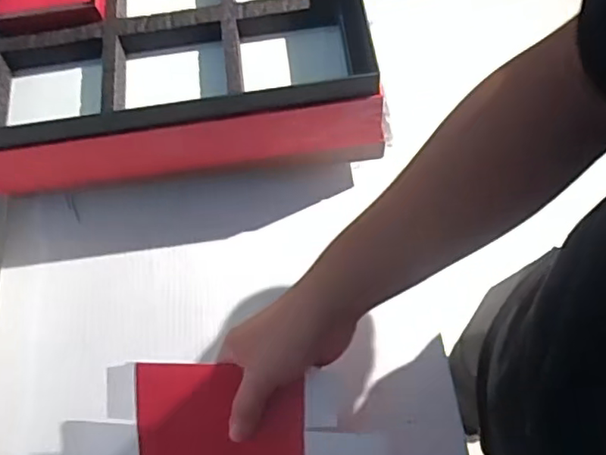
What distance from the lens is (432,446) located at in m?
0.48

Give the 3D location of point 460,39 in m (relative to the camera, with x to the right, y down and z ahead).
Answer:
(0.585, -0.695, 2.152)

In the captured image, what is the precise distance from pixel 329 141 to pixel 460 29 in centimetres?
182.5

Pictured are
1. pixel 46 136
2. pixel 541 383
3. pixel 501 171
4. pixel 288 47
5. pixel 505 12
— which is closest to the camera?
pixel 501 171

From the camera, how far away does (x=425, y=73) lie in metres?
2.21

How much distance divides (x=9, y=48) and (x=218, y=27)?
19.2 cm

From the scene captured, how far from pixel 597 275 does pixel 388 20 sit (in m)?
1.79

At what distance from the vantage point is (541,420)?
39.2cm

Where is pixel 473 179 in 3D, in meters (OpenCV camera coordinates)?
(0.103, -0.029, 0.352)

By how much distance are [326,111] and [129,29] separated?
0.20 m

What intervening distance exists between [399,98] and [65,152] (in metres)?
1.90

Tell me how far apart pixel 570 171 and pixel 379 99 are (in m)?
0.17

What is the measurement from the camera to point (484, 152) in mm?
350

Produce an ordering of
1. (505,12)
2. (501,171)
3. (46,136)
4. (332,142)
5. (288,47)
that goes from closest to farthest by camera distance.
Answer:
(501,171), (46,136), (332,142), (288,47), (505,12)

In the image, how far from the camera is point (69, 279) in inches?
21.56

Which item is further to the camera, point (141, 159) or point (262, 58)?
point (262, 58)

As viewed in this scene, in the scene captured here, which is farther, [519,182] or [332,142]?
[332,142]

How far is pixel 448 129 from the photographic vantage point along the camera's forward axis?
0.36 metres

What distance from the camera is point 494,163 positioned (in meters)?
0.35

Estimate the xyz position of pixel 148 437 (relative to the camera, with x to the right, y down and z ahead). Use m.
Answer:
(-0.110, 0.149, 0.418)

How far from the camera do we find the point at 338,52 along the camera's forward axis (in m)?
0.57

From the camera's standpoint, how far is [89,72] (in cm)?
55.4

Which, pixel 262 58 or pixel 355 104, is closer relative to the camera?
pixel 355 104
